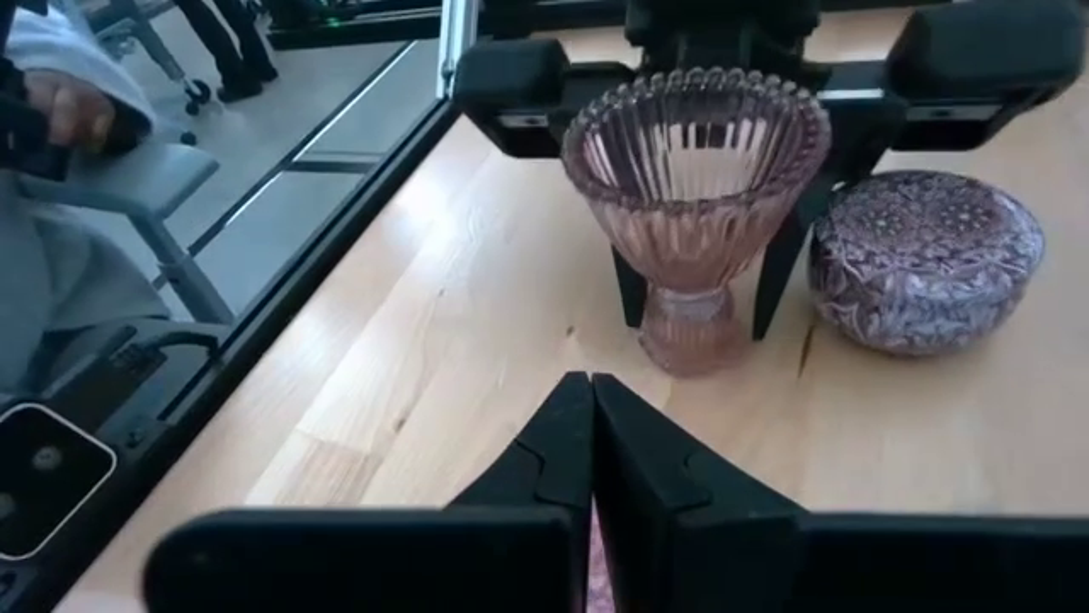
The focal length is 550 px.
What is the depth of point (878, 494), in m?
0.159
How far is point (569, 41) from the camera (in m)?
0.424
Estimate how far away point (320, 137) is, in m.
2.241
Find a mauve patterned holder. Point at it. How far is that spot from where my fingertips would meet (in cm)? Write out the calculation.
Where the fingertips would meet: pixel (595, 397), depth ≈ 10.9 cm
Mauve patterned holder: pixel (923, 257), depth ≈ 16.6 cm
Ahead = object depth - fingertip depth = 16.6 - 10.9 = 5.7 cm
Right of the fingertips ≈ 10.6 cm
Down from the fingertips ≈ -3.2 cm
Distance = sqrt(ahead^2 + right^2 + down^2) = sqrt(5.7^2 + 10.6^2 + (-3.2)^2) = 12.5 cm
